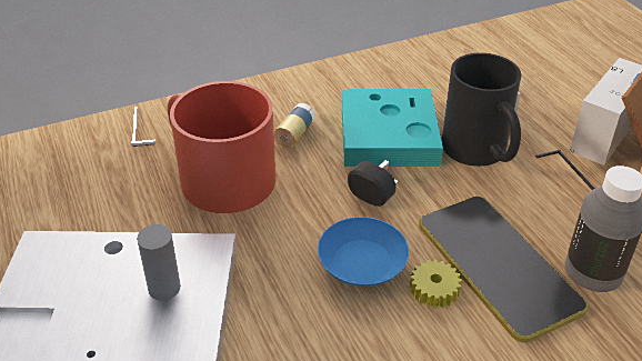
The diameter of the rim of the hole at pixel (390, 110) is 2 cm.
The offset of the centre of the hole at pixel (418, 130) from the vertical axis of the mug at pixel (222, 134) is 20 cm.
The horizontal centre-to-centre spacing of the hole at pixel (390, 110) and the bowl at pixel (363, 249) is 21 cm.
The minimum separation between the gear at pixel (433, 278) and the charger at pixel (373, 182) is 8 cm.
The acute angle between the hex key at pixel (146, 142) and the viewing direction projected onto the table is 9°.
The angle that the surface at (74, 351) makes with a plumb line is 90°.
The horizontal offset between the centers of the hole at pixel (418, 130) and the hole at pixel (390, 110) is 5 cm.
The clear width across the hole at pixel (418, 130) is 3 cm.
